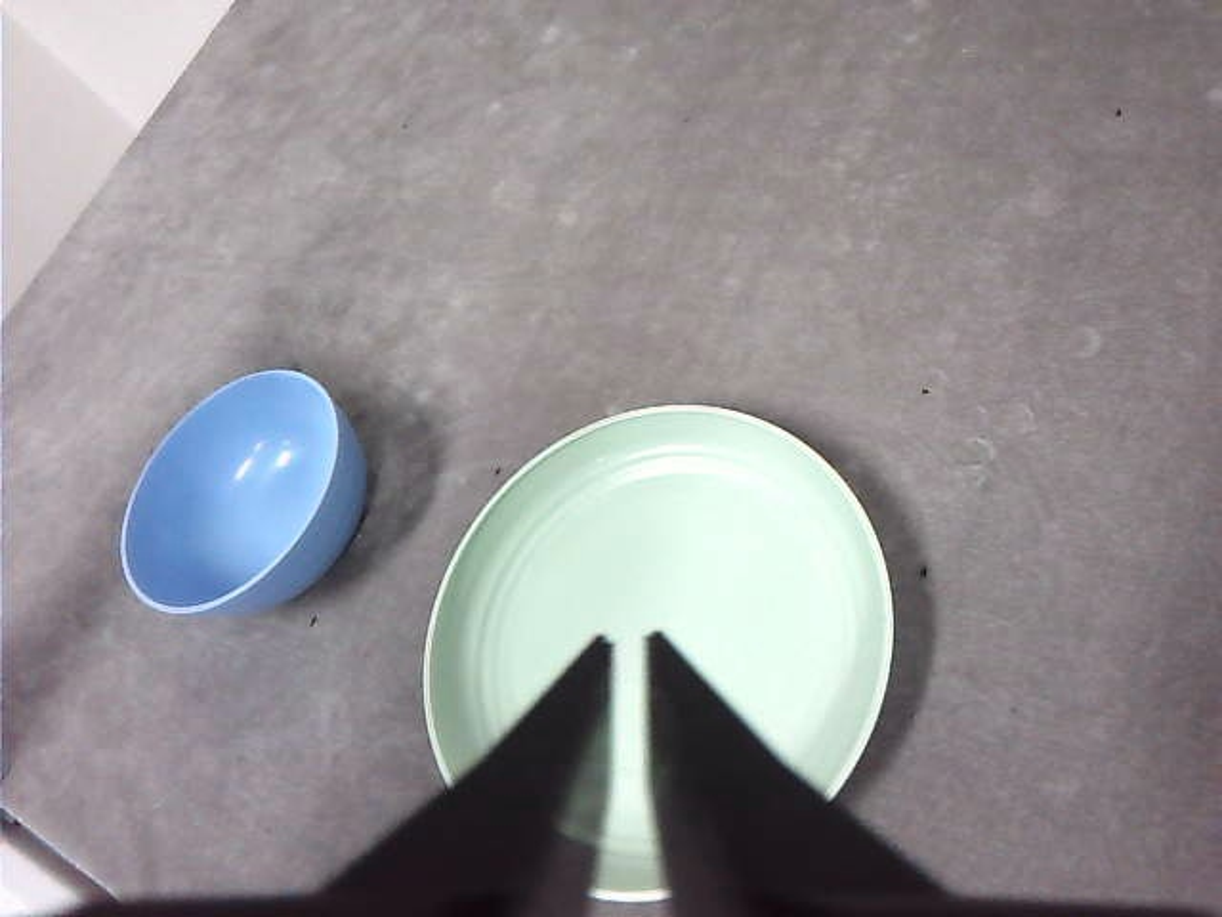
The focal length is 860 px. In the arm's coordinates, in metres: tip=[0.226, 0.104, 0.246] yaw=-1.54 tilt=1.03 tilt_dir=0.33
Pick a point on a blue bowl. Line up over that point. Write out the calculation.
Blue bowl: at (249, 497)
Spot straight below the gripper: (908, 881)
Offset right in the picture ≈ -0.323 m
Offset up in the picture ≈ 0.207 m
Picture right, in the arm's axes = (cos(yaw), sin(yaw)) = (cos(-1.54), sin(-1.54)) = (0.031, -1.000)
Picture up, in the arm's axes = (-sin(yaw), cos(yaw)) = (1.000, 0.031)
Move = offset right · picture right + offset up · picture up = -0.323 · (0.031, -1.000) + 0.207 · (1.000, 0.031) = (0.197, 0.329) m
New position = tip + move = (0.226, 0.104) + (0.197, 0.329) = (0.423, 0.433) m
Length of the move = √(0.197² + 0.329²) = 0.383 m
Lined up already (within 0.02 m)? 0.383 ≥ 0.02, so no
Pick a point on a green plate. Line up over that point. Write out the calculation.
Green plate: at (694, 524)
Spot straight below the gripper: (908, 881)
Offset right in the picture ≈ -0.065 m
Offset up in the picture ≈ 0.142 m
Picture right, in the arm's axes = (cos(yaw), sin(yaw)) = (cos(-1.54), sin(-1.54)) = (0.031, -1.000)
Picture up, in the arm's axes = (-sin(yaw), cos(yaw)) = (1.000, 0.031)
Move = offset right · picture right + offset up · picture up = -0.065 · (0.031, -1.000) + 0.142 · (1.000, 0.031) = (0.140, 0.069) m
New position = tip + move = (0.226, 0.104) + (0.140, 0.069) = (0.366, 0.173) m
Length of the move = √(0.140² + 0.069²) = 0.156 m
Lined up already (within 0.02 m)? 0.156 ≥ 0.02, so no
